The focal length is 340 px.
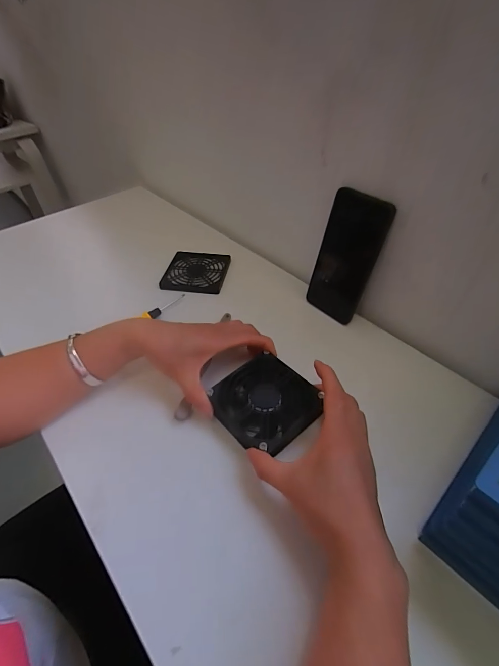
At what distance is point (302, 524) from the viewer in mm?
253

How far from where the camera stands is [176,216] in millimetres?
717

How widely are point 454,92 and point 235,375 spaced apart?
368mm

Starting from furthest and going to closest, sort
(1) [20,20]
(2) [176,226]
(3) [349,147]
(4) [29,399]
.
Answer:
1. (1) [20,20]
2. (2) [176,226]
3. (3) [349,147]
4. (4) [29,399]

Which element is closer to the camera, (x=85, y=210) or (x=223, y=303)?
(x=223, y=303)

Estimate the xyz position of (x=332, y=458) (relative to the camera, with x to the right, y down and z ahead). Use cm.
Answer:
(6.6, 10.0, 26.8)

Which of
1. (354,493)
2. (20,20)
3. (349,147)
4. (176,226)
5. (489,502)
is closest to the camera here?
(489,502)

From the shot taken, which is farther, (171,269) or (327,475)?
(171,269)

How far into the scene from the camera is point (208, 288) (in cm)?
52.2

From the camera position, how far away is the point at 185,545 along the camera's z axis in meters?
0.285

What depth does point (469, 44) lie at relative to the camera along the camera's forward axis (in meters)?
0.300

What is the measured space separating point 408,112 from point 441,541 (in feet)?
1.389

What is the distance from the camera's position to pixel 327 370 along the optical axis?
32.1 cm

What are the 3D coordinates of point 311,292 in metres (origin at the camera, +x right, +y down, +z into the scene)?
(0.090, -0.059, 0.484)

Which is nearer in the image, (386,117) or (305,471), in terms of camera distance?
(305,471)

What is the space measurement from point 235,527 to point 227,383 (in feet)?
0.453

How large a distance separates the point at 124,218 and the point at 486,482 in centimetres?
75.3

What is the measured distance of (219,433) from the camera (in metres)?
0.356

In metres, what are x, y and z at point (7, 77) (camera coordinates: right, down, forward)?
(-0.869, -0.916, 1.205)

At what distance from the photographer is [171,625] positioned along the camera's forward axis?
24.9 cm

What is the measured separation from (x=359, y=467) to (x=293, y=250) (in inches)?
26.00

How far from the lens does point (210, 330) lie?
1.261ft

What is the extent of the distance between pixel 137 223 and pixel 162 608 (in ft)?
2.211
